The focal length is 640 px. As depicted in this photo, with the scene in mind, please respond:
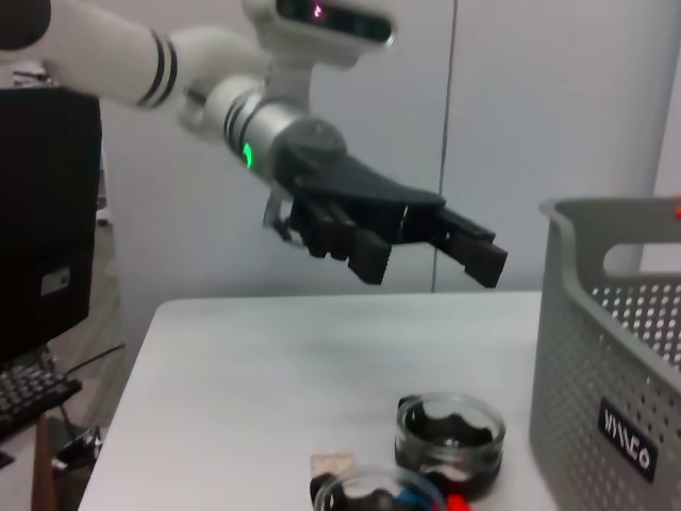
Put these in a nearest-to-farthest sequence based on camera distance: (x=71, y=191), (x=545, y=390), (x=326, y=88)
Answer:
(x=545, y=390), (x=326, y=88), (x=71, y=191)

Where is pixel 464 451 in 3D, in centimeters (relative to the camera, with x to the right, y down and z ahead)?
(7.7, 12.7, 42.6)

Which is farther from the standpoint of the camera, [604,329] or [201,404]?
[201,404]

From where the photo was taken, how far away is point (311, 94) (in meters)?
0.74

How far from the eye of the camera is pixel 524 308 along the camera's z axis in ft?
2.52

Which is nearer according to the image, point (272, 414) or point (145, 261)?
point (272, 414)

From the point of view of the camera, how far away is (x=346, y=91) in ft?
2.44

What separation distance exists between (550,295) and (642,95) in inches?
17.63

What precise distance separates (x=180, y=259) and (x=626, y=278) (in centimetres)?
51.2

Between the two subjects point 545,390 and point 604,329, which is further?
point 545,390

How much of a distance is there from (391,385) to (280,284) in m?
0.27

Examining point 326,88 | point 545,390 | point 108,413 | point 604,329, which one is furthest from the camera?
point 108,413

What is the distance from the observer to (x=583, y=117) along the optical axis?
2.543 ft

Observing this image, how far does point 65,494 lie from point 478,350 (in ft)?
3.48

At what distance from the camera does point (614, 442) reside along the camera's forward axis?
358 mm

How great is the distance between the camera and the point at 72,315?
0.94 metres

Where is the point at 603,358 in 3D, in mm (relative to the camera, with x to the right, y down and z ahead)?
(145, 57, 367)

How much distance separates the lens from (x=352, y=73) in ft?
2.42

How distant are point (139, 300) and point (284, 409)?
0.34 metres

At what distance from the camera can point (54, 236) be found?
0.85 metres

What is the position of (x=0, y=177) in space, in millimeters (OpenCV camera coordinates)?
(-392, -92, 736)

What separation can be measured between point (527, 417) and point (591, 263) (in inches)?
5.66

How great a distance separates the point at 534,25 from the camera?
733mm
